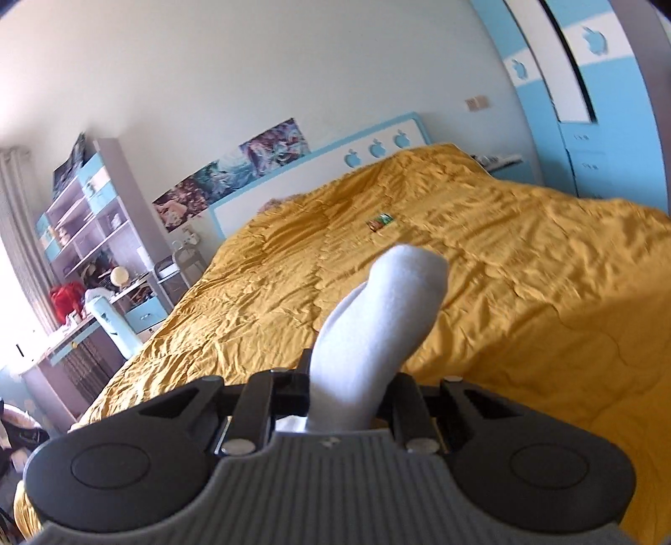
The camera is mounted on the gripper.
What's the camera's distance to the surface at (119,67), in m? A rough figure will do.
1.6 m.

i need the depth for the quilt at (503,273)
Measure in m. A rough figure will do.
0.5 m.

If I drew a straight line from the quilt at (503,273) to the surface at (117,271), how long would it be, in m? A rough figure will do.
2.2 m.

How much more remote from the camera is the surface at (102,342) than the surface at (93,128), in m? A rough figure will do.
0.5 m.

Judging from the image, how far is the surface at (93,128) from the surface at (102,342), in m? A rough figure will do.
1.9 m.

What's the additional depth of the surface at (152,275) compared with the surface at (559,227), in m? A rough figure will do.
1.4 m.

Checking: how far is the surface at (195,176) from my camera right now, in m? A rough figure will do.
2.0 m.

